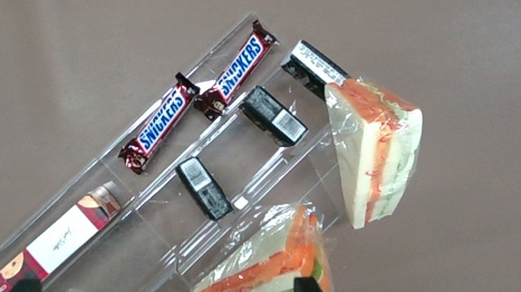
EE-frame delta to the sandwich at (373, 151) = right 155mm; up 12mm; forward 211mm
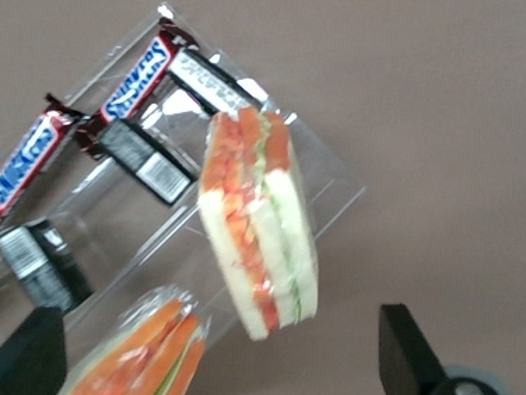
EE-frame delta to the green-strip wedge at (122, 384) = left 65mm; down 101mm; forward 119mm
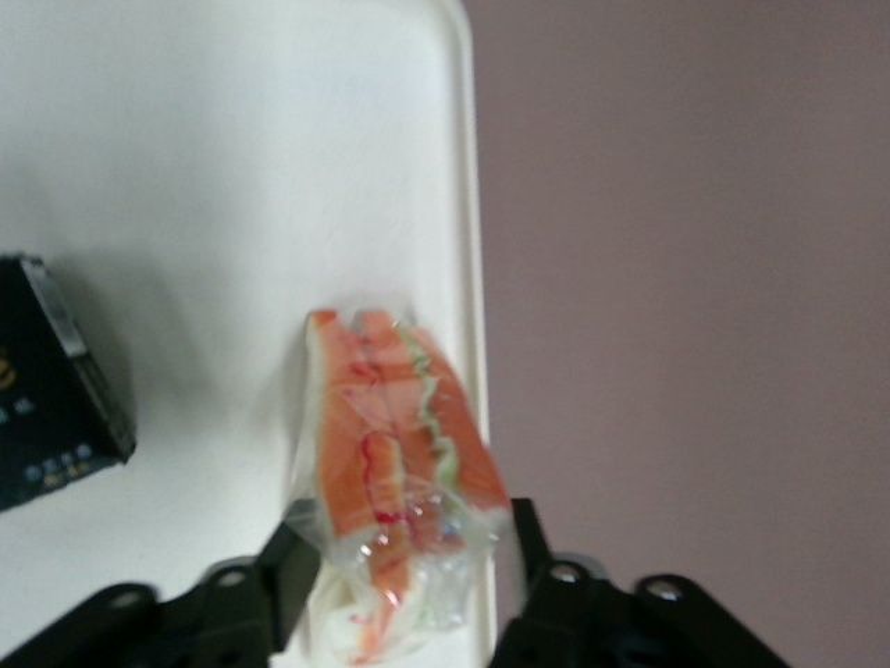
EE-frame delta to the small black box at (56, 383) = left 109mm; up 38mm; forward 9mm
